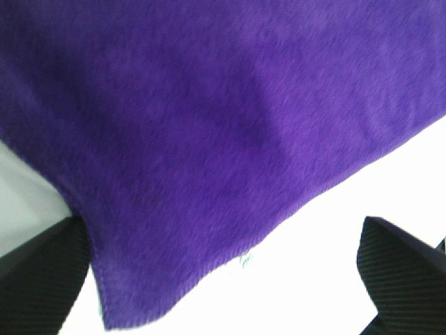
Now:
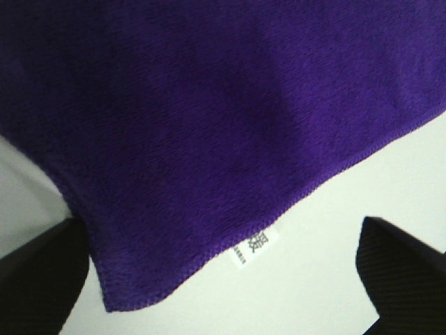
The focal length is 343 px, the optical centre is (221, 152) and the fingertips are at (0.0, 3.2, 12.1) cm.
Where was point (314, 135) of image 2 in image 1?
[296, 161]
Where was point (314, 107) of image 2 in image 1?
[295, 137]
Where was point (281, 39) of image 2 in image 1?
[265, 77]
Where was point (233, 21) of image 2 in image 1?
[223, 62]
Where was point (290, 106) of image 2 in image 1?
[275, 135]
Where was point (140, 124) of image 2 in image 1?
[139, 151]
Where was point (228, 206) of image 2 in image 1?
[220, 225]
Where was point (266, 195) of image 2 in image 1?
[255, 215]
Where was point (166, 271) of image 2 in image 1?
[165, 288]
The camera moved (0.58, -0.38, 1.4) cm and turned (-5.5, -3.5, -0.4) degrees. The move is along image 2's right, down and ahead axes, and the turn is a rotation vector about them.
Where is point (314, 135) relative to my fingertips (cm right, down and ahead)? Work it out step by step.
In image 1: (296, 161)
Lens distortion: small
With the camera's turn undone = (296, 161) rotated by (5.5, 3.5, 0.4) degrees = (319, 129)
Disparity in y = 129 - 135 = -6 px, too small to triangulate
Depth ≈ 14.9 cm
Right of the camera = (x - centre x) × depth / focal length = (314 - 221) × 14.9 / 343 = 4.0 cm
Down from the camera = (y - centre y) × depth / focal length = (135 - 152) × 14.9 / 343 = -0.7 cm
From the fingertips = (right, down, depth) - fingertips = (4.0, -0.7, 14.9) - (0.0, 3.2, 12.1) = (4.0, -3.9, 2.8) cm
Would closing now pinch that exact spot? no
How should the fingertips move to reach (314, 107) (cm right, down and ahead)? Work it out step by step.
In image 1: (295, 137)
Lens distortion: small
With the camera's turn undone = (295, 137) rotated by (5.5, 3.5, 0.4) degrees = (318, 104)
Disparity in x = 318 - 314 = 4 px, too small to triangulate
Depth ≈ 14.6 cm
Right of the camera = (x - centre x) × depth / focal length = (314 - 221) × 14.6 / 343 = 4.0 cm
Down from the camera = (y - centre y) × depth / focal length = (107 - 152) × 14.6 / 343 = -1.9 cm
From the fingertips = (right, down, depth) - fingertips = (4.0, -1.9, 14.6) - (0.0, 3.2, 12.1) = (4.0, -5.1, 2.5) cm
Would closing now pinch that exact spot? no
